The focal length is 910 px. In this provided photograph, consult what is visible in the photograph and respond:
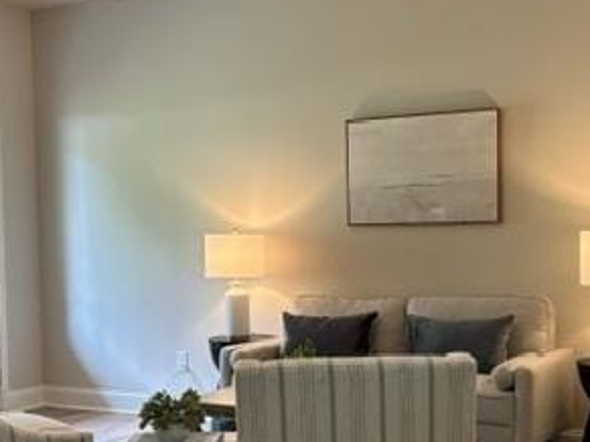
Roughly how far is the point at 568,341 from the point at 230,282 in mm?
2185

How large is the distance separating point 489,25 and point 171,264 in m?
2.58

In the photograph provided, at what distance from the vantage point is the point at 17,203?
6504 millimetres

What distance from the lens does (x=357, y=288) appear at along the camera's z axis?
5470mm

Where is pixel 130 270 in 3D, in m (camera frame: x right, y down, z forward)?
(-1.13, 0.35, 6.30)

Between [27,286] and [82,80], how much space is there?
1.53m

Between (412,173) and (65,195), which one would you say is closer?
(412,173)

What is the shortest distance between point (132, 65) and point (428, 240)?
244cm

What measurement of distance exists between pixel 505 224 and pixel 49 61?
3.52 m

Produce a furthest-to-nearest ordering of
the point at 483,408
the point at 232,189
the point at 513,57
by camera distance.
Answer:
the point at 232,189 > the point at 513,57 > the point at 483,408

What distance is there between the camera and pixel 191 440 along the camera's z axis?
2830 millimetres

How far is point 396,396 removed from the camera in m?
2.37

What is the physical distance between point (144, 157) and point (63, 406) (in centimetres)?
191

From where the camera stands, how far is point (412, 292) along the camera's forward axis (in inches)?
208

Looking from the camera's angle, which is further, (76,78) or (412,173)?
(76,78)

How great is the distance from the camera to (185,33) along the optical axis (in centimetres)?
607

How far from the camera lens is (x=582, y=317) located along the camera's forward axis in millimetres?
4805

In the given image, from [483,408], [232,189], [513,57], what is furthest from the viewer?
[232,189]

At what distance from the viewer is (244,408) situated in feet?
7.72

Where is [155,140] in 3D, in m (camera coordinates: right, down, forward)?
(-0.94, -0.54, 6.20)

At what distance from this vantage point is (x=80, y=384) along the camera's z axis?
21.4ft

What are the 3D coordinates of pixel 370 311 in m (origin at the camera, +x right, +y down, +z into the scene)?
(0.43, 0.51, 5.15)

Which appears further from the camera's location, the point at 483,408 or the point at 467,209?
the point at 467,209
